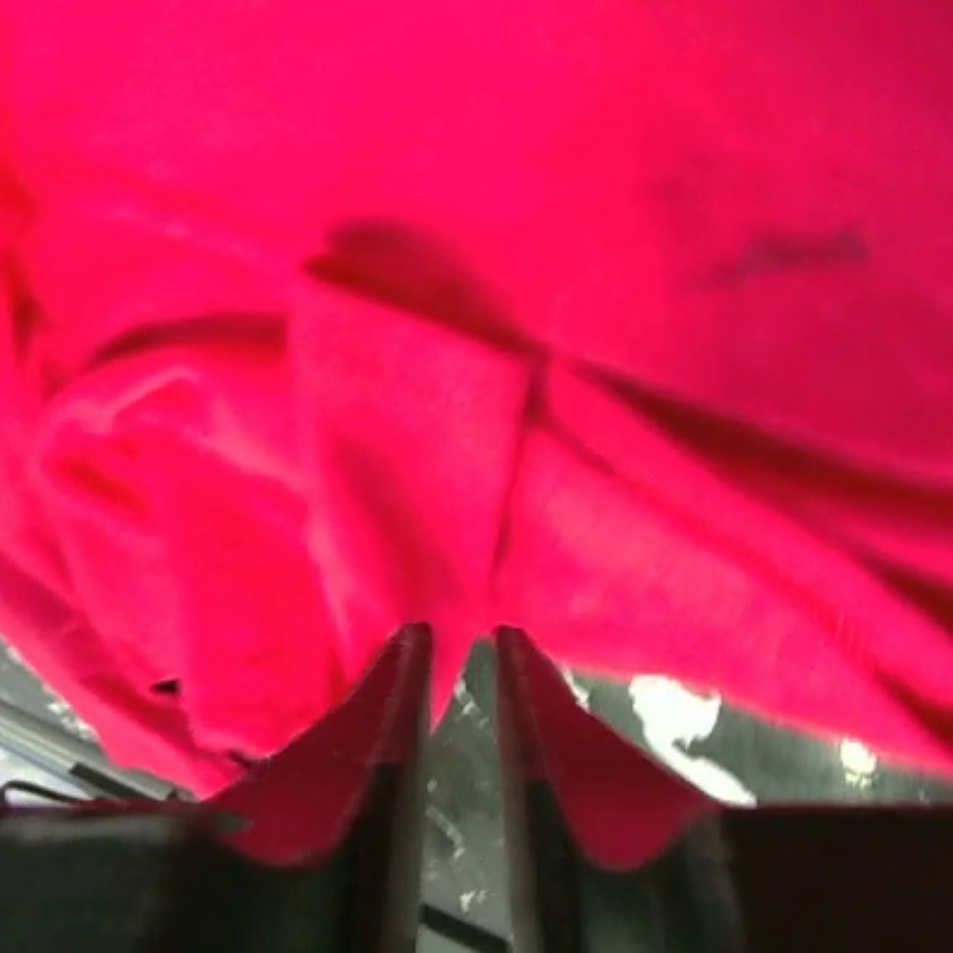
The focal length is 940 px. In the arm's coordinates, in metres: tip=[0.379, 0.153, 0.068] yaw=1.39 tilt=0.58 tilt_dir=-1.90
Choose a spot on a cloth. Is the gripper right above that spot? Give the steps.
Cloth: pixel (729, 316)
Where the gripper would land: (582, 492)
Gap right in the picture ~ 0.018 m
Gap up in the picture ~ 0.041 m
Picture right, in the arm's axes = (cos(yaw), sin(yaw)) = (cos(1.39), sin(1.39)) = (0.180, 0.984)
Picture up, in the arm's axes = (-sin(yaw), cos(yaw)) = (-0.984, 0.180)
Move = gap right * picture right + gap up * picture up = 0.018 * (0.180, 0.984) + 0.041 * (-0.984, 0.180) = (-0.037, 0.025) m
Goal = tip + move = (0.379, 0.153) + (-0.037, 0.025) = (0.342, 0.178) m
Distance to move = sqrt((-0.037)**2 + 0.025**2) = 0.045 m
Lined up (within 0.02 m)? 0.045 >= 0.02, so no
